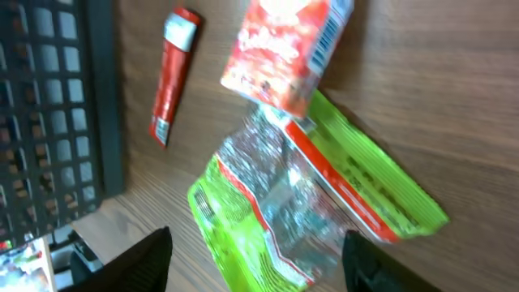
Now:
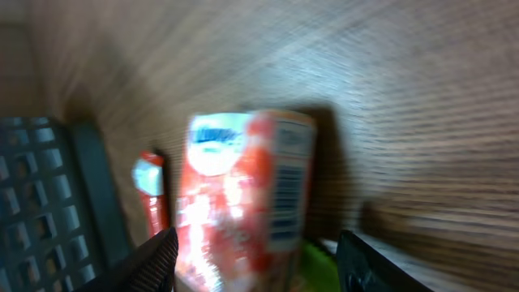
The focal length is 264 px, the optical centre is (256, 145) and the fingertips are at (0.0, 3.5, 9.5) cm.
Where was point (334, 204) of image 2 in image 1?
[344, 65]
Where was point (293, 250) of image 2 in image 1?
[319, 76]
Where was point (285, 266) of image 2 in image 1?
[312, 83]
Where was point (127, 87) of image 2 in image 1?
out of view
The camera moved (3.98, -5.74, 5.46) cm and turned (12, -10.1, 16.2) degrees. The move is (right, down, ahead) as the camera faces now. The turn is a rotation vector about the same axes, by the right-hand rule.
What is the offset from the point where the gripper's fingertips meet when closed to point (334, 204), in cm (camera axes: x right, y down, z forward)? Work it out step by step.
Match in image 1: (344, 65)
Lens distortion: small
Corrected for the turn = (344, 65) rotated by (-12, 10.1, -16.2) degrees = (373, 91)
Shift in y = 91 - 204 = -113 px
Pixels from centre = 91 - 145 = -54 px
Depth = (focal length * move down - pixels from centre * move ahead) / shift = (264 * (-5.74) - (-54) * 5.46) / (-113) = (-1515.36 - (-294.84)) / (-113) = -1220.52 / (-113) = 10.8 cm
Right of the camera = (x - centre x) * depth / focal length = (334 - 256) * 10.8 / 264 = 3.2 cm
Down from the camera = (y - centre y) * depth / focal length = (204 - 145) * 10.8 / 264 = 2.4 cm
Offset = (right, down, depth) - fingertips = (3.2, 2.4, 10.8) - (0.0, 3.5, 9.5) = (3.2, -1.1, 1.3) cm
Between the fingers? no
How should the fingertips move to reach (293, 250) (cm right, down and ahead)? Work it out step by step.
Match in image 1: (319, 76)
Lens distortion: small
Corrected for the turn = (319, 76) rotated by (-12, 10.1, -16.2) degrees = (352, 109)
Shift in y = 109 - 250 = -141 px
Pixels from centre = 109 - 145 = -36 px
Depth = (focal length * move down - pixels from centre * move ahead) / shift = (264 * (-5.74) - (-36) * 5.46) / (-141) = (-1515.36 - (-196.56)) / (-141) = -1318.8 / (-141) = 9.4 cm
Right of the camera = (x - centre x) * depth / focal length = (293 - 256) * 9.4 / 264 = 1.3 cm
Down from the camera = (y - centre y) * depth / focal length = (250 - 145) * 9.4 / 264 = 3.7 cm
Offset = (right, down, depth) - fingertips = (1.3, 3.7, 9.4) - (0.0, 3.5, 9.5) = (1.3, 0.2, -0.1) cm
Between the fingers? yes
